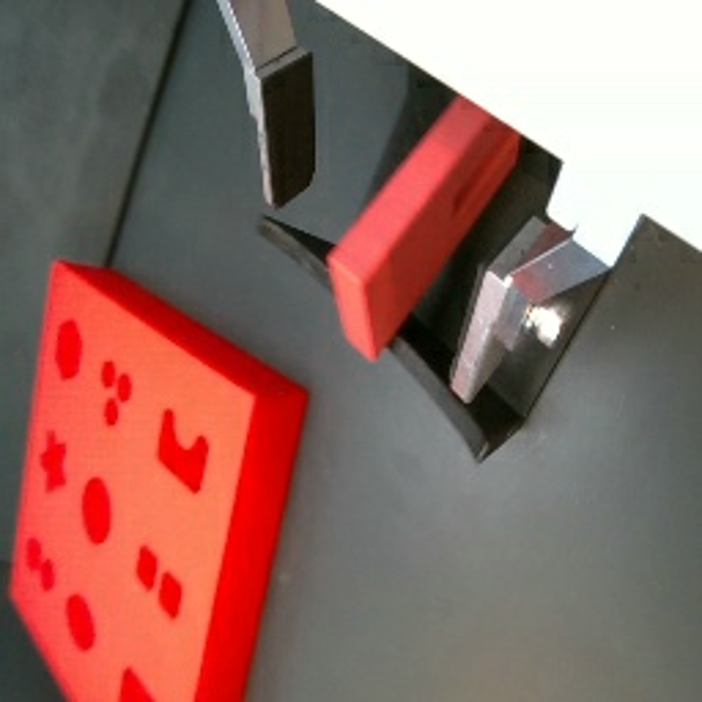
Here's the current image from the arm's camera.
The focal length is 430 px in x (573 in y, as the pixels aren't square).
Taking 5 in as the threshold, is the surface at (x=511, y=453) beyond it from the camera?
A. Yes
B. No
A.
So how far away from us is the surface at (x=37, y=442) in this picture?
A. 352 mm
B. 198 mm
A.
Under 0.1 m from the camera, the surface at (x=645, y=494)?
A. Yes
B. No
B.
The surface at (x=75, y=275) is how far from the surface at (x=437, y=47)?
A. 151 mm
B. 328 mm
B.
